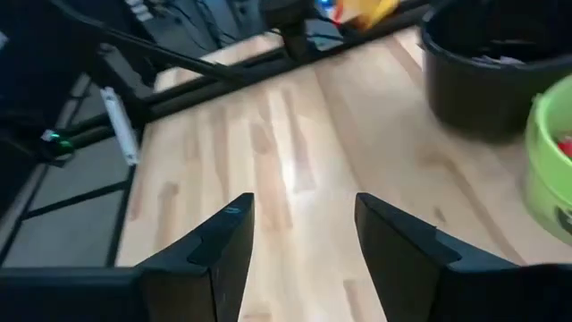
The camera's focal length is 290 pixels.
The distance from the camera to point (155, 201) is 48 centimeters.
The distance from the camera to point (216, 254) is 6 centimeters.
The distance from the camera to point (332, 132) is 46 centimeters.
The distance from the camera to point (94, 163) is 62 centimeters.
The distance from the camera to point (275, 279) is 35 centimeters.
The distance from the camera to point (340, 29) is 58 centimeters.
